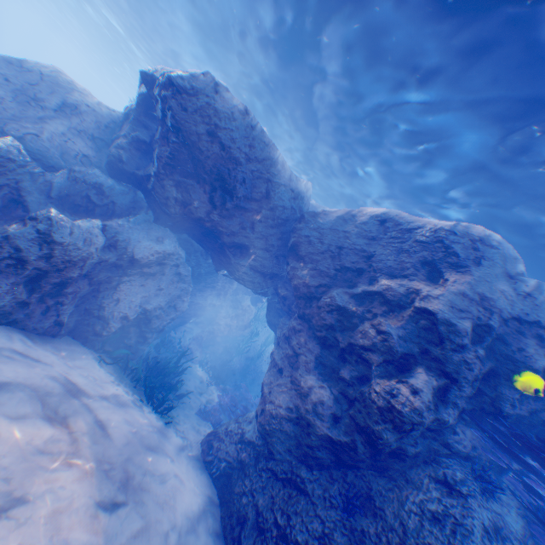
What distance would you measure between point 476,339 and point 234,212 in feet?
20.8

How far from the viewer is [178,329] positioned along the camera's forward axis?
13688mm

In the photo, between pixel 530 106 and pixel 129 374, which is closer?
pixel 530 106

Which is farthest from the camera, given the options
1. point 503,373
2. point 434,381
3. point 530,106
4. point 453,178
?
point 453,178

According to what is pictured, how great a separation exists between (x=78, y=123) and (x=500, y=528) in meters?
13.3

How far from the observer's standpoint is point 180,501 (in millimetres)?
5016

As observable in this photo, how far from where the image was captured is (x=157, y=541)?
4.05 meters

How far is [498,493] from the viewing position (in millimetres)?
5383

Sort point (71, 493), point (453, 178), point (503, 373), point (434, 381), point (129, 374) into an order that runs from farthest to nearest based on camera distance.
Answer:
point (453, 178)
point (129, 374)
point (503, 373)
point (434, 381)
point (71, 493)

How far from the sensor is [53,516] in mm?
3209

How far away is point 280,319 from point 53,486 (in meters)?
8.19

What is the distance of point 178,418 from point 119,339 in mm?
3091

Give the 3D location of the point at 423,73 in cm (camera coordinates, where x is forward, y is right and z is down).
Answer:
(739, 410, -539)

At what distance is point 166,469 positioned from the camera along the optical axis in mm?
5312

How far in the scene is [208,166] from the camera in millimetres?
6988

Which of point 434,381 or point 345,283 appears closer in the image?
point 434,381

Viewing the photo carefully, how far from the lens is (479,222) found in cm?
1046

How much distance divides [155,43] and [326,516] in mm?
27145

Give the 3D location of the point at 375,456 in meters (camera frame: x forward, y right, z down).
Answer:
(5.51, 2.08, 3.73)

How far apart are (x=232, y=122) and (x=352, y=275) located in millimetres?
4855

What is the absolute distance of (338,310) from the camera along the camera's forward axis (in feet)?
21.7

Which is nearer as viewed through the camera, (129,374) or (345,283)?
(345,283)

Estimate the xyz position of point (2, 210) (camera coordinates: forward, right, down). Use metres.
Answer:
(5.90, -5.83, -1.34)
